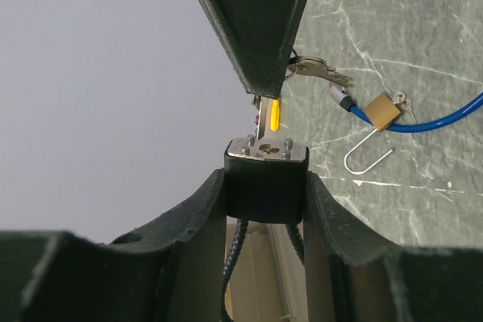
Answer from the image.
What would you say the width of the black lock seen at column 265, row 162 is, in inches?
About 1.3 inches
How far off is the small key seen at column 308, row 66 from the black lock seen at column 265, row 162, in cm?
About 4.1 centimetres
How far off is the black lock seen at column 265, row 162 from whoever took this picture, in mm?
About 128 millimetres
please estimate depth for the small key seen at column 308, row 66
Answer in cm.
About 12.9 centimetres
